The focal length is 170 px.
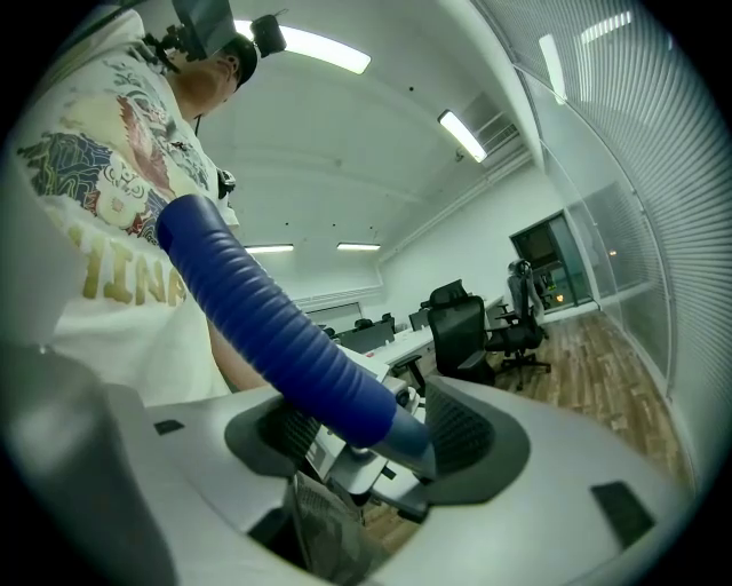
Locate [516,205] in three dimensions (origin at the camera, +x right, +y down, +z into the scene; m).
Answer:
(2.855, -1.772, 2.567)

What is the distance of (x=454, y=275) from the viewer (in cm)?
387.8

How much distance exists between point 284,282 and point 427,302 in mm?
3804

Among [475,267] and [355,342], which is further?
[475,267]

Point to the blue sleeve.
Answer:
(275, 315)

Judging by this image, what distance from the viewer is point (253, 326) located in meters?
0.062

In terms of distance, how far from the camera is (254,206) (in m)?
2.584

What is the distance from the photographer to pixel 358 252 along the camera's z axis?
5.581m

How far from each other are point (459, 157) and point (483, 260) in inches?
84.53

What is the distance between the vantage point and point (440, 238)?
13.099ft

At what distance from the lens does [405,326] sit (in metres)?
5.162

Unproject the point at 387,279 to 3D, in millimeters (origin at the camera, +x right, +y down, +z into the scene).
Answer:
(530, -515, 5649)

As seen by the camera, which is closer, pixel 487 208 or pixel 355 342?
pixel 355 342

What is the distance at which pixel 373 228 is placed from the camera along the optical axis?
15.106 feet

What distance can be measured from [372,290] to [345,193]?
122.62 inches

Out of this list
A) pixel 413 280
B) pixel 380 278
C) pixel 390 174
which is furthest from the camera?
pixel 380 278

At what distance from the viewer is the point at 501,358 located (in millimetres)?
2044

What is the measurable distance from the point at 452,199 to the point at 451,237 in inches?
34.38
